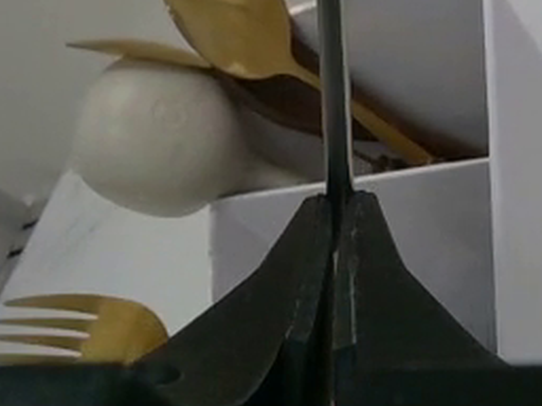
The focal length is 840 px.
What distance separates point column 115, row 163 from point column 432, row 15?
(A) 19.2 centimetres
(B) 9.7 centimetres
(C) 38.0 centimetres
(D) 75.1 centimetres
(B) 9.7 centimetres

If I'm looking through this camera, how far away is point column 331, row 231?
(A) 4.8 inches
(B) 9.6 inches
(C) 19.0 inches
(A) 4.8 inches

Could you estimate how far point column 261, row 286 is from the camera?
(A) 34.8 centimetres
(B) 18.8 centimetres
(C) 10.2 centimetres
(C) 10.2 centimetres

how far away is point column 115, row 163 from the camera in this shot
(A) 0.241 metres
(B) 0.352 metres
(A) 0.241 metres

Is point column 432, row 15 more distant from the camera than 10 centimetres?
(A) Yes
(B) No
(A) Yes

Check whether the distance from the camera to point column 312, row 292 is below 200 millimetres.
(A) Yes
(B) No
(A) Yes

